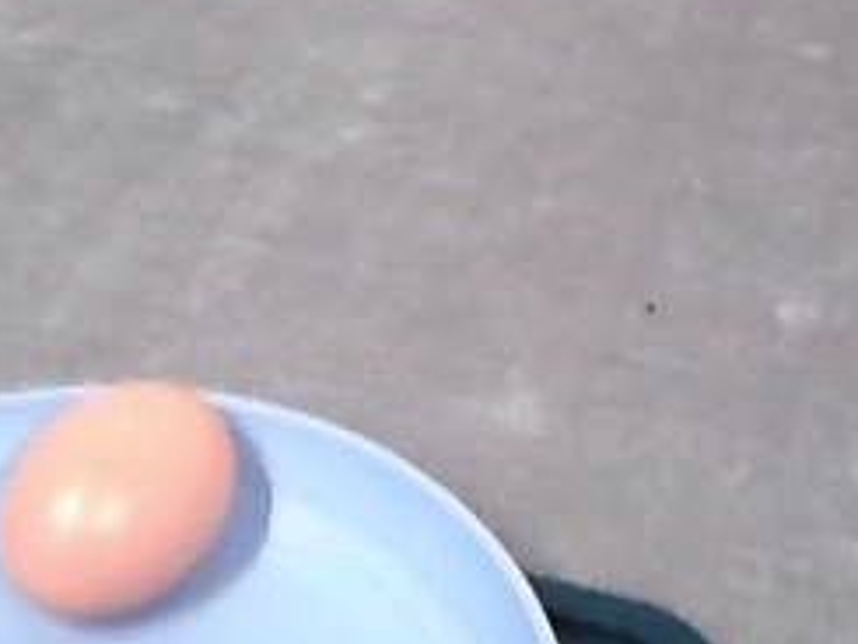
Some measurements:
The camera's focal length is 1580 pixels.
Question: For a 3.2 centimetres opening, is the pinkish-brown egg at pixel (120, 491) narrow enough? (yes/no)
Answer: No

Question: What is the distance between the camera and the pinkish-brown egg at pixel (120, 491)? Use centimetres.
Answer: 32.5 centimetres

